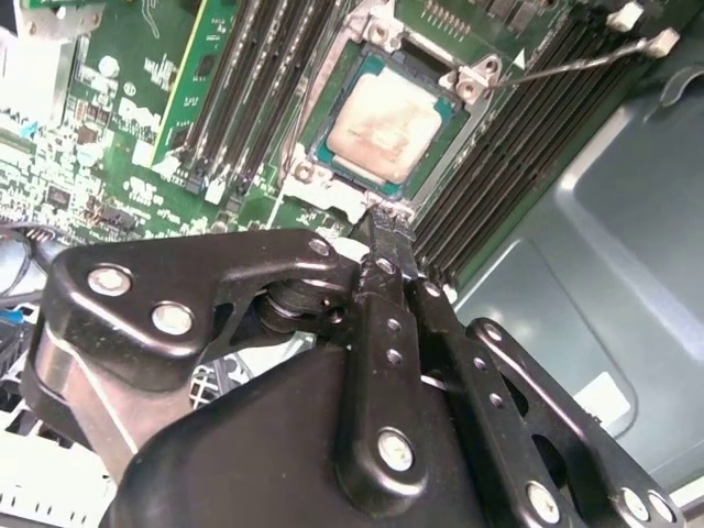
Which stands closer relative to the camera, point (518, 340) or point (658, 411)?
point (658, 411)

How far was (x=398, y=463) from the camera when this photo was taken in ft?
0.197

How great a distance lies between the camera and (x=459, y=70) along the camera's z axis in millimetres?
190

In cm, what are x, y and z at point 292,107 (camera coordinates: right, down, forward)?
(-2.7, -7.1, 20.1)

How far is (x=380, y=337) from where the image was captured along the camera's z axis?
8.5 centimetres

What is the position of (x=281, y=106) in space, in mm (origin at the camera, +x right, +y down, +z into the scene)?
(-32, -72, 200)

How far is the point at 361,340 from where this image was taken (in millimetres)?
83

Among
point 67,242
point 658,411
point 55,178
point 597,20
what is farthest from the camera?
point 67,242

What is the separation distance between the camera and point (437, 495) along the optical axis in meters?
0.066

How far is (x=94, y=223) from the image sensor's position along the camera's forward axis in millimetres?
235

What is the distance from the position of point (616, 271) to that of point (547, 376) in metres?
0.085

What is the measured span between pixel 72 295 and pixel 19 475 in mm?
236

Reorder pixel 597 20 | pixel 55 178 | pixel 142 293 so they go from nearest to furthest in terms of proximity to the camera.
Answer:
pixel 142 293 → pixel 597 20 → pixel 55 178

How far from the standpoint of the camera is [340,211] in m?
0.232

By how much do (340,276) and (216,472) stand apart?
0.065m

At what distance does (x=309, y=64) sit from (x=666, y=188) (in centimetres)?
15.4

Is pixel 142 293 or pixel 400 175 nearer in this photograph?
pixel 142 293

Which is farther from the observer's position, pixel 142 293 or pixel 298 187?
pixel 298 187

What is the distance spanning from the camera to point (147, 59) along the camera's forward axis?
19.1 centimetres

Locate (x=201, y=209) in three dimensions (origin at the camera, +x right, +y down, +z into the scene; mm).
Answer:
(-79, -28, 232)

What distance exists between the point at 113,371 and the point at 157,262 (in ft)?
0.069

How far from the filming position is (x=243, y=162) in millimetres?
214

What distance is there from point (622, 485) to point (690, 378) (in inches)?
2.64
